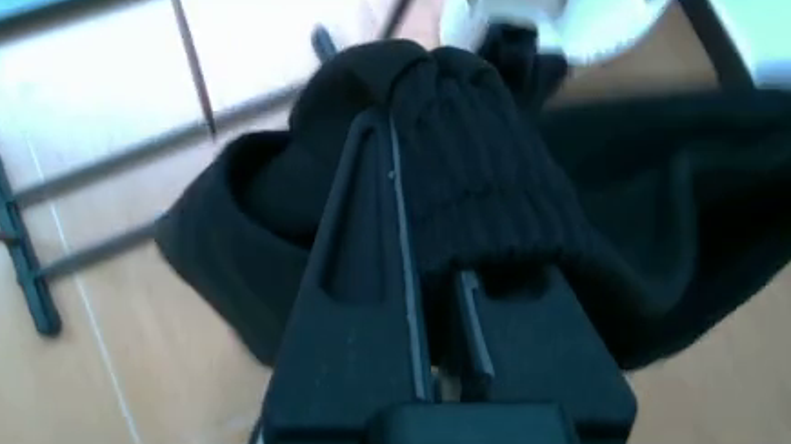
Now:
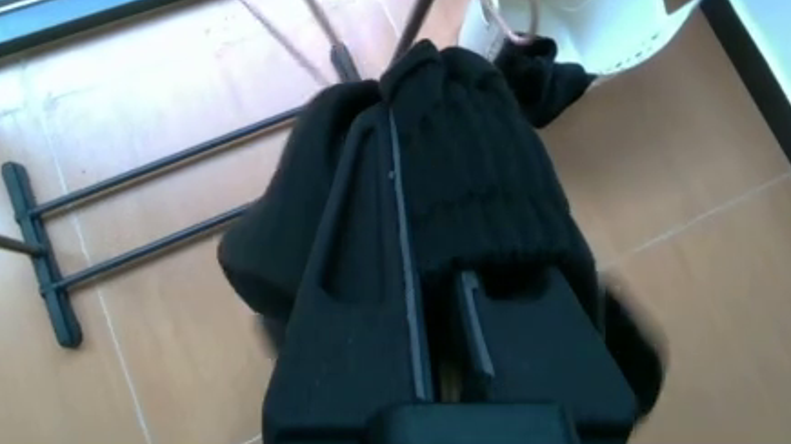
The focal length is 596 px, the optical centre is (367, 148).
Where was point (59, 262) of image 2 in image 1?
[36, 251]
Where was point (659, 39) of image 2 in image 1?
[636, 26]
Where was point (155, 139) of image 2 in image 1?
[134, 124]
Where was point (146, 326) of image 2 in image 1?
[127, 314]
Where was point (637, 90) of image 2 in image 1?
[614, 75]
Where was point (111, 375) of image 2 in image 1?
[93, 364]
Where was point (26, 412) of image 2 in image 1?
[5, 402]
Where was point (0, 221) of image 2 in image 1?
out of view
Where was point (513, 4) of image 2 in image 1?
out of view
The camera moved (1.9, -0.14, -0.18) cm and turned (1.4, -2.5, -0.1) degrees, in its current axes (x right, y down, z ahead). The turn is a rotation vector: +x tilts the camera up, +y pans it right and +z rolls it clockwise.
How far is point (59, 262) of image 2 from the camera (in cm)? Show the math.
In image 1: (36, 251)
Lens distortion: small
With the camera's turn undone = (36, 251) rotated by (-1.4, 2.5, 0.1) degrees = (68, 263)
Shift in x = 68 - 59 = 9 px, too small to triangulate
Depth ≈ 120.4 cm
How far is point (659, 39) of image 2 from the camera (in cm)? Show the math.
In image 1: (636, 26)
Lens distortion: small
With the camera's turn undone = (636, 26) rotated by (-1.4, 2.5, 0.1) degrees = (667, 39)
Shift in x = 667 - 659 = 8 px, too small to triangulate
Depth ≈ 119.4 cm
